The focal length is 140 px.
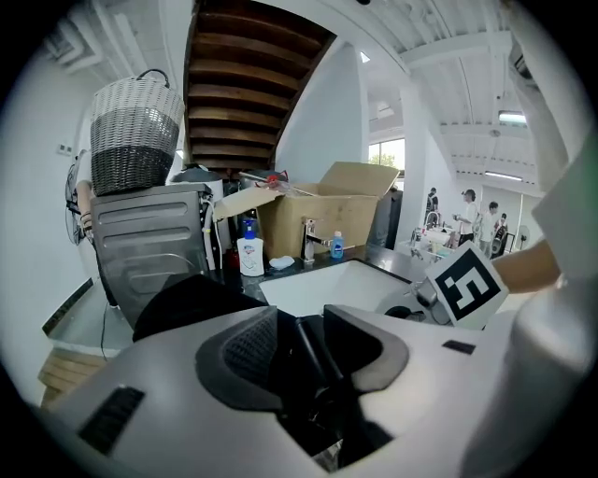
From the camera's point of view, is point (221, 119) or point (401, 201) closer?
point (221, 119)

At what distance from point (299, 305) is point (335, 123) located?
1409 millimetres

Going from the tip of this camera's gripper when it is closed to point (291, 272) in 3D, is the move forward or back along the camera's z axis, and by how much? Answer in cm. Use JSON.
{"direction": "forward", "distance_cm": 35.5}

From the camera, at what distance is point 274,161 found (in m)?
2.143

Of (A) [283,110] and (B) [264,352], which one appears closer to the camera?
(B) [264,352]

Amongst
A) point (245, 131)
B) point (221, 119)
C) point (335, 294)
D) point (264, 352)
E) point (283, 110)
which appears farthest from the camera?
point (245, 131)

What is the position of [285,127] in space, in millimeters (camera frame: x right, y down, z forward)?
(-196, -1493, 1597)

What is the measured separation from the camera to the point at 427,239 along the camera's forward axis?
106.6 centimetres

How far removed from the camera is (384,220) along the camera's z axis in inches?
53.09

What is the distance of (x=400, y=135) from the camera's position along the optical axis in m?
2.884

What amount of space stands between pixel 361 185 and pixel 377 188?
0.117 metres

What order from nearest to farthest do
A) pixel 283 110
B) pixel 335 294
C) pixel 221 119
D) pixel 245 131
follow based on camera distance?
pixel 335 294 → pixel 221 119 → pixel 283 110 → pixel 245 131

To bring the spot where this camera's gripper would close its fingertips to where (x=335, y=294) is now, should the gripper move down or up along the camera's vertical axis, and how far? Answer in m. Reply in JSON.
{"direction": "down", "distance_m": 0.131}

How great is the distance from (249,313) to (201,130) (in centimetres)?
218.8

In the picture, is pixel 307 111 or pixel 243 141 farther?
pixel 243 141

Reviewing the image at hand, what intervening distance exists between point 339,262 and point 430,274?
447mm

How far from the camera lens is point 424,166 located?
109.8 centimetres

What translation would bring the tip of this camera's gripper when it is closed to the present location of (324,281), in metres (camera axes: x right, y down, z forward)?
(0.081, 0.102, 0.383)

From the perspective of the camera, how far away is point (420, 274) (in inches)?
17.34

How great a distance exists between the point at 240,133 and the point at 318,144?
3.573ft

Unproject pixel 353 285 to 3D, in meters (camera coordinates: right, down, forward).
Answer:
(0.194, 0.169, 0.479)

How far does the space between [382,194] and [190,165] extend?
1551mm

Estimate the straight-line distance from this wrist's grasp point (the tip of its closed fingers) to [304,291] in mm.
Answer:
341

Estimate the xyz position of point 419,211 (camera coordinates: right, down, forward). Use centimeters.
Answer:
(128.0, -29.4, 124.3)

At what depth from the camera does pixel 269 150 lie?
1.954m

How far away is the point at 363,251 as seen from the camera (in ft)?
2.243

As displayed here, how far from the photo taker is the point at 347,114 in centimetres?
90.8
